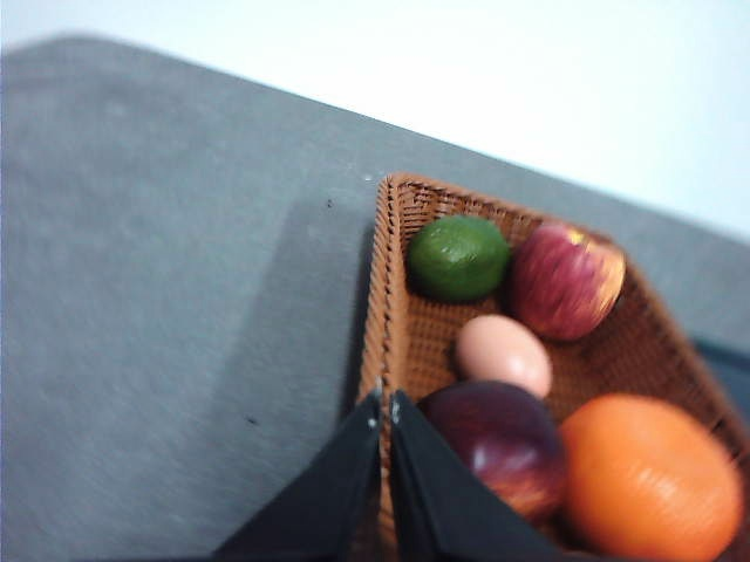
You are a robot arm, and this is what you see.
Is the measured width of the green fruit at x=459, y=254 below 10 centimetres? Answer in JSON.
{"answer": true}
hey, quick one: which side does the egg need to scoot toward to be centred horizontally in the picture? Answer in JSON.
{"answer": "left"}
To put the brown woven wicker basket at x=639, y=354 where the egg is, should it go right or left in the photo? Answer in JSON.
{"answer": "left"}
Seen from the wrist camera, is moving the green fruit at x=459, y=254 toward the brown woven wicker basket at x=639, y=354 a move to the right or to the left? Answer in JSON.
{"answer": "right"}
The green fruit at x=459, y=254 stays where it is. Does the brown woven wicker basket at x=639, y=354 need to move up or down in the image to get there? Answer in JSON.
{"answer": "up"}
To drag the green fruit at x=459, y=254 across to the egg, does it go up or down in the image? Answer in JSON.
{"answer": "down"}
